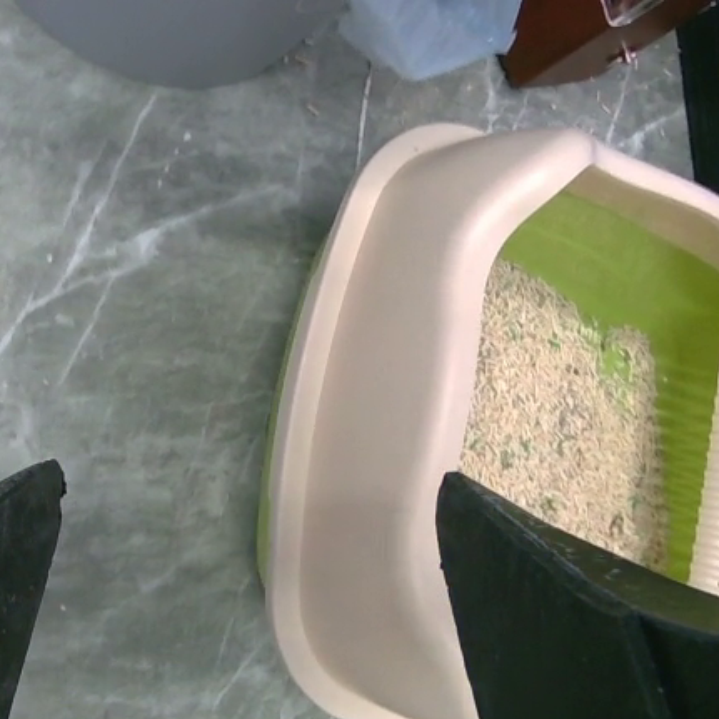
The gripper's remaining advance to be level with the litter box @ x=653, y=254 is 232 millimeters.
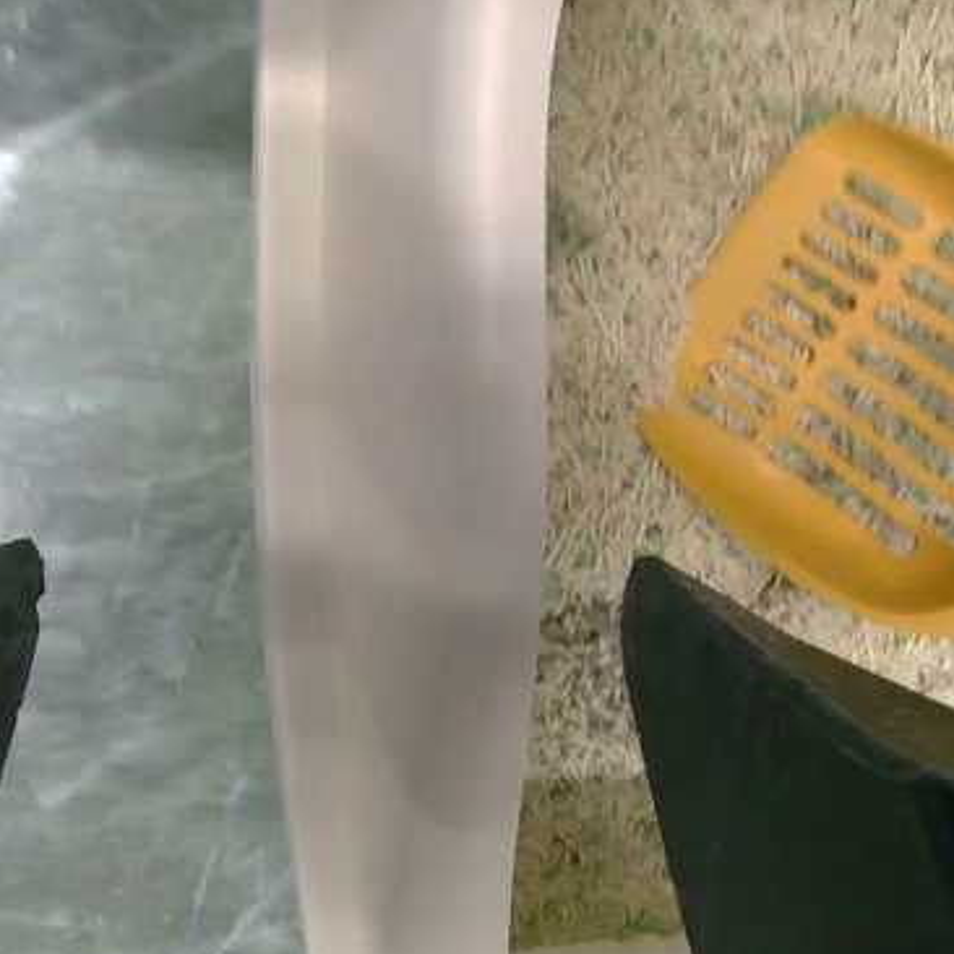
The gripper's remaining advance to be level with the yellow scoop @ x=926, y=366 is 99 millimeters.
